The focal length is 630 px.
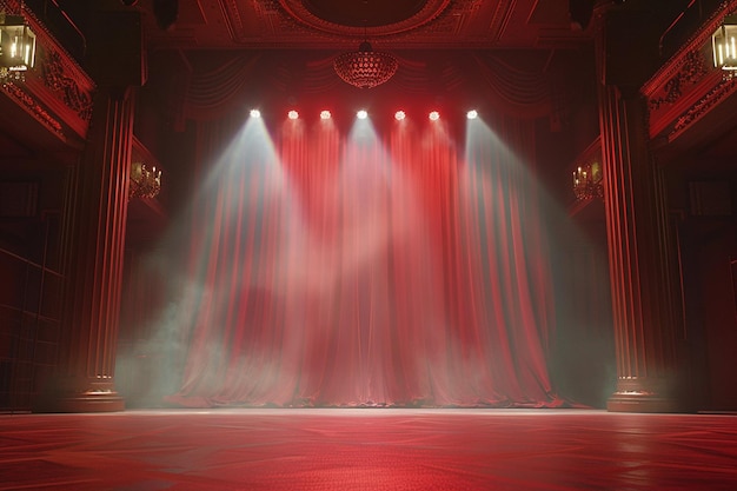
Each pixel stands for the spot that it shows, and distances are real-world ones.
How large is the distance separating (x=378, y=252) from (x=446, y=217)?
0.83 m

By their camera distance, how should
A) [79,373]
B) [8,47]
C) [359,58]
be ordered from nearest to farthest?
1. [8,47]
2. [79,373]
3. [359,58]

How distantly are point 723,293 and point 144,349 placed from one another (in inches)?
221

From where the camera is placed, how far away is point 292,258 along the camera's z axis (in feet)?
22.1

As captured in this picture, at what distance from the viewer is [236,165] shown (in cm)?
700

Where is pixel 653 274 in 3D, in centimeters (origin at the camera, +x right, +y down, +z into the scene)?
(209, 22, 464)

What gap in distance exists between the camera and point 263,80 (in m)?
6.70

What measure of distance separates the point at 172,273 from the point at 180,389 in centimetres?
130

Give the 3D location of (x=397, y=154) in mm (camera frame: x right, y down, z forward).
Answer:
(318, -998, 6980)

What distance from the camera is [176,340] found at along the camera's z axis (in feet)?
21.7

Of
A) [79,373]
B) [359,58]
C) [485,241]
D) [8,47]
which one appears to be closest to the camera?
[8,47]

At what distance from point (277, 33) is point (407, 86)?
145 cm

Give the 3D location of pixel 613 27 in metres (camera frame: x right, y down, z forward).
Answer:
(1.91, -1.70, 4.94)

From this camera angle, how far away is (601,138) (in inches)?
204

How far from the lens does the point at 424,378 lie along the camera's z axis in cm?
634

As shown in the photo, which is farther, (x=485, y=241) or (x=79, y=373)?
(x=485, y=241)

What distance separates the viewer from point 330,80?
670 cm

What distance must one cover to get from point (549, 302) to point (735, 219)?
74.4 inches

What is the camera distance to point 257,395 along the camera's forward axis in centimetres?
628

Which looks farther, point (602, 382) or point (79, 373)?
point (602, 382)

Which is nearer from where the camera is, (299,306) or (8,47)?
(8,47)

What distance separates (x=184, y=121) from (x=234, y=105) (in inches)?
22.5

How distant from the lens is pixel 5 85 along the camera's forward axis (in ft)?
13.6
